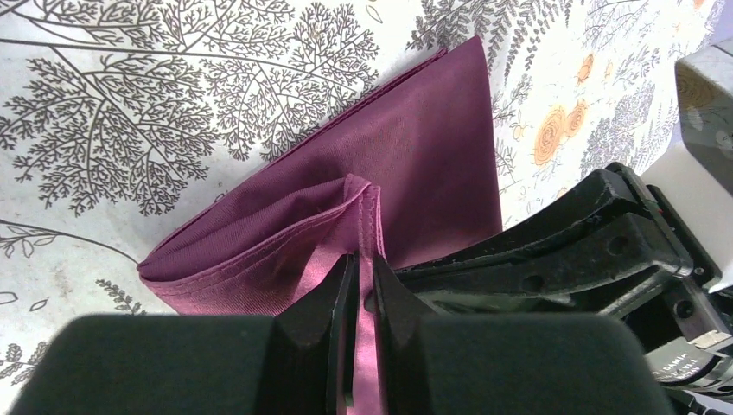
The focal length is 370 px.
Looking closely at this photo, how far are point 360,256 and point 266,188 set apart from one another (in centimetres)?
5.2

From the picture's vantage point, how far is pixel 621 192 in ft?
0.473

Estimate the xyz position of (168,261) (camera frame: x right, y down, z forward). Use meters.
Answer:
(-0.066, 0.016, 0.121)

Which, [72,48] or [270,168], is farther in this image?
[270,168]

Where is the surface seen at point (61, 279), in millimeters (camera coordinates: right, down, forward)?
(-89, 20, 107)

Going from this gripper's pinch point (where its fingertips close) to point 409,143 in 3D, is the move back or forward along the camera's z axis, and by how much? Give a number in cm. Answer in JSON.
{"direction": "forward", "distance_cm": 1.9}

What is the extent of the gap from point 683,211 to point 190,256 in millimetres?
189

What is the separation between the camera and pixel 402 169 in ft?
0.567

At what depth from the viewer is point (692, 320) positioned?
0.391 ft

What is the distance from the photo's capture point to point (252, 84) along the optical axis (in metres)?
0.122

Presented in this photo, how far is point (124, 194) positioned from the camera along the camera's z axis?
10.9cm

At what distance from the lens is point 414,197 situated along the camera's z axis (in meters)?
0.187

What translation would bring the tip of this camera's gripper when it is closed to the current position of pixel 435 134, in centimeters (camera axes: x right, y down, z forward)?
(3.4, -5.5, 2.8)

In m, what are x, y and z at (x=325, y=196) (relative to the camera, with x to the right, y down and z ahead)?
(-0.017, -0.006, 0.146)

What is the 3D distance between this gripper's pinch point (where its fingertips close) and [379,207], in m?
0.025

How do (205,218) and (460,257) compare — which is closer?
(205,218)

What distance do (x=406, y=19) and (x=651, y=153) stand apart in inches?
18.77

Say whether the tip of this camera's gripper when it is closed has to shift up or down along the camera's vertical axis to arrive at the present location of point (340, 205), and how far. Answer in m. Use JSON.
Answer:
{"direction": "up", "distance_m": 0.021}

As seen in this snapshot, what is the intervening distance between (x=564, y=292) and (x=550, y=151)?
0.176 m

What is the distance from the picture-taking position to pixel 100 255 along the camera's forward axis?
0.111m

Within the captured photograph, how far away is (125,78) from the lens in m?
0.099

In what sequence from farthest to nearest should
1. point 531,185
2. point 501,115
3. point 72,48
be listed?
1. point 531,185
2. point 501,115
3. point 72,48

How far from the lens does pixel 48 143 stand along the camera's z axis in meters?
0.094

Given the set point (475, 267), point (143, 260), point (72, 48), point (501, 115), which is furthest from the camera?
point (501, 115)

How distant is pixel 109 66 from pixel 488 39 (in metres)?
0.167

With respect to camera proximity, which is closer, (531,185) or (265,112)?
(265,112)
